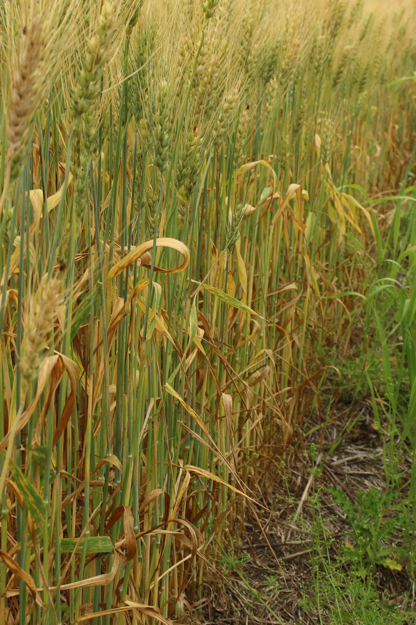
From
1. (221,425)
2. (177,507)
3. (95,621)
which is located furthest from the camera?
(221,425)

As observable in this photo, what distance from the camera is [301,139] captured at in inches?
83.8

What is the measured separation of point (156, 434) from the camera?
3.41 ft

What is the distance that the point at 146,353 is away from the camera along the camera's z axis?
93 cm

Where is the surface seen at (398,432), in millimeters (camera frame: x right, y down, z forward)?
(610, 384, 2005)

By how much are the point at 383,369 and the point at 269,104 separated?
1006 millimetres

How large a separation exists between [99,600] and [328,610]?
0.78 m

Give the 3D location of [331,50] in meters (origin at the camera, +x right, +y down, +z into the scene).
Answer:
(0.43, -0.92, 2.18)

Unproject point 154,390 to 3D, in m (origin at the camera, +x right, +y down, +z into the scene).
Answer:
(-0.09, 0.12, 1.00)

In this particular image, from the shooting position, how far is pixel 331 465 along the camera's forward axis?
2.03 meters

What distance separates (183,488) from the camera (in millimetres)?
1098

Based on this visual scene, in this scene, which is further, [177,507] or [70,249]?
[177,507]

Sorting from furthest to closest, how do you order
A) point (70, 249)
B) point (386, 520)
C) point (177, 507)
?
1. point (386, 520)
2. point (177, 507)
3. point (70, 249)

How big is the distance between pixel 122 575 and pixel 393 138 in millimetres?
3602

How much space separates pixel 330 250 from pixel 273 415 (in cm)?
86

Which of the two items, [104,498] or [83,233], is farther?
[83,233]

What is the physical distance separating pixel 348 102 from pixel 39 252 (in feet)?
7.72

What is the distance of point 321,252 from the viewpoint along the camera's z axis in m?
2.36

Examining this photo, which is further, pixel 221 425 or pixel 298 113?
pixel 298 113

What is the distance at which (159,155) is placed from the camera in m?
0.91

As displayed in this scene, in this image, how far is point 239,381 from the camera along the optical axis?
4.72 feet

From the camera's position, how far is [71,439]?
1.07 meters

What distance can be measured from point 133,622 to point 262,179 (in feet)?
3.77
